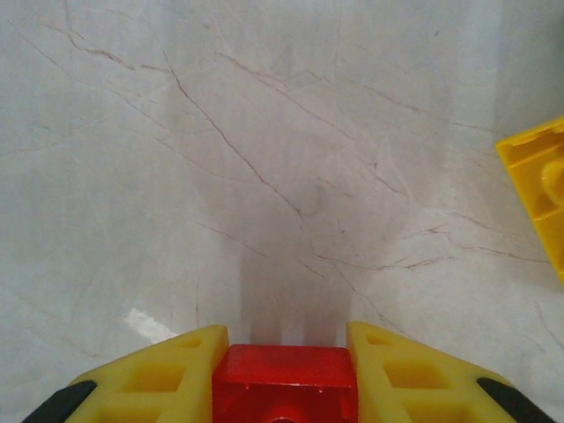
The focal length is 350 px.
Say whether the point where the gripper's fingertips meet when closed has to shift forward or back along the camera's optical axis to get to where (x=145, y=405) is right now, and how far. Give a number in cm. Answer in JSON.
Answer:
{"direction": "back", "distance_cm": 3.6}

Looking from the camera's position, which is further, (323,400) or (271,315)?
(271,315)

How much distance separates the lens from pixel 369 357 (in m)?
0.071

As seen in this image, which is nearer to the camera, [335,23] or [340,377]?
[340,377]

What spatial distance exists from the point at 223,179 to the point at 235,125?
1.7cm

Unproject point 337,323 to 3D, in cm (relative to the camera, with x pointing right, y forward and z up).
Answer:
(1.8, 10.2, -3.3)

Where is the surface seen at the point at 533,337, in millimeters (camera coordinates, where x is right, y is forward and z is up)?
(72, 97, -35)

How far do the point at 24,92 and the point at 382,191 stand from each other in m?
0.118

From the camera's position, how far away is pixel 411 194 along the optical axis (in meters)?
0.100

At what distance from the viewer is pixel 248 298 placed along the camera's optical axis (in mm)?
104

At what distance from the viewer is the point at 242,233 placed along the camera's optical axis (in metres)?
0.104

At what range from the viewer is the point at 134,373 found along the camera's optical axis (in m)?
0.069

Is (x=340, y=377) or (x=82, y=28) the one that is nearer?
(x=340, y=377)

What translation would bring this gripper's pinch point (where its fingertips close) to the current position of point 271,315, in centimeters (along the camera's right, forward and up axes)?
(-0.3, 1.1, 0.4)

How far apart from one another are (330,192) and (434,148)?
0.033m

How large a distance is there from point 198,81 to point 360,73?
0.160ft

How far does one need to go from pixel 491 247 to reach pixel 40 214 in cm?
13.8

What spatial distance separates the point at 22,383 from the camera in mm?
111

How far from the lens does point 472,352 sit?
98mm

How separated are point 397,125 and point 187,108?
6.3cm

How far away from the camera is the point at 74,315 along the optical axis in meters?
0.109

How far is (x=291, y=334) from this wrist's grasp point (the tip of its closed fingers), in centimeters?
1.0

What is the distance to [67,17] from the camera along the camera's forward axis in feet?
0.360

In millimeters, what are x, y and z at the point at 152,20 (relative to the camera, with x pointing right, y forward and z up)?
(-39, 107, 60)

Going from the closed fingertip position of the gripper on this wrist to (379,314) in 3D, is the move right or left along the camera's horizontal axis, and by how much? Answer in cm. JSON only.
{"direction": "right", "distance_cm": 2.8}
